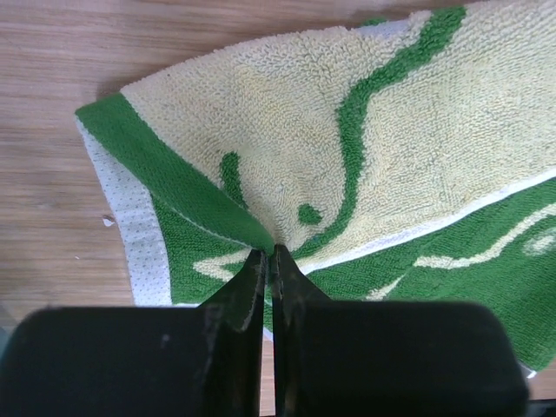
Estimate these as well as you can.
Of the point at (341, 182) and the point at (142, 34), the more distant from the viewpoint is the point at (341, 182).
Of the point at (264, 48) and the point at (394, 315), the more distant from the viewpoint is the point at (264, 48).
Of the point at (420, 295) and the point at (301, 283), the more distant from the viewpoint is the point at (420, 295).
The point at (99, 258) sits 0.153m from the camera.
